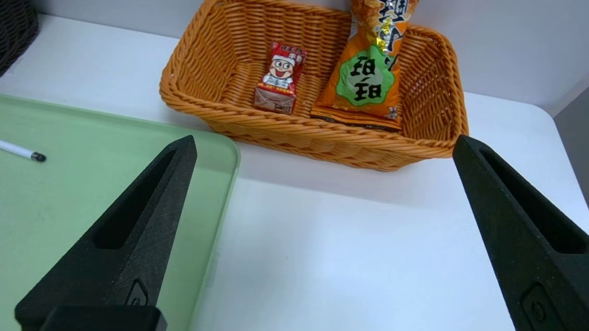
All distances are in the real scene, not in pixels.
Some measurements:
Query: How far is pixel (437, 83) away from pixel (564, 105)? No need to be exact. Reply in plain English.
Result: Around 10 inches.
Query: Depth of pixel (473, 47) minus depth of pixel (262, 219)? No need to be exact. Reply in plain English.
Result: by 4 inches
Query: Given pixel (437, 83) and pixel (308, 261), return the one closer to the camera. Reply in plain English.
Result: Pixel (308, 261) sits closer.
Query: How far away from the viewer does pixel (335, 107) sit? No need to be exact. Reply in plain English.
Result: It's roughly 16 inches from the lens.
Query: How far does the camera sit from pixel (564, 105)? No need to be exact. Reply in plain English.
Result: Pixel (564, 105) sits about 19 inches away.
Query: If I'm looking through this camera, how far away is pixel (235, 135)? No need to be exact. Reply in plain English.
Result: The depth is 15 inches.
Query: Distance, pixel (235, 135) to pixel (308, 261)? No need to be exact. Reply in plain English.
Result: It's about 6 inches.
